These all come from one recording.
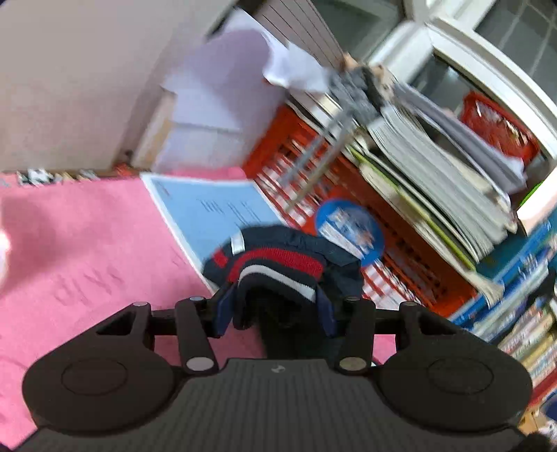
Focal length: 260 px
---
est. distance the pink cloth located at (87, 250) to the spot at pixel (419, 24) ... 71.3 cm
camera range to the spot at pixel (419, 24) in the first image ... 39.9 cm
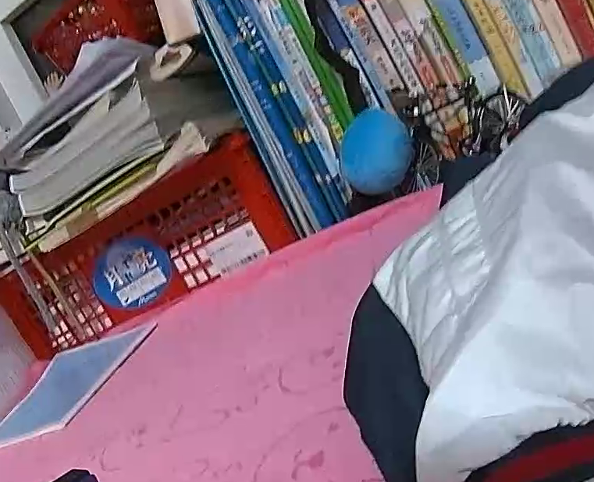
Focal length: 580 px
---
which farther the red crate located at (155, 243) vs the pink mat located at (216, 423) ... the red crate
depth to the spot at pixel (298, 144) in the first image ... 35.3 cm
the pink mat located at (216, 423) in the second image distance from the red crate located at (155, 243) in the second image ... 31.5 cm
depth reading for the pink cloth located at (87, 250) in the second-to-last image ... 13.8 cm
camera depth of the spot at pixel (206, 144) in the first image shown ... 30.1 cm
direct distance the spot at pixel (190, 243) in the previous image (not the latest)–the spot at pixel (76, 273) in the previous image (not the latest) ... 10.6 cm
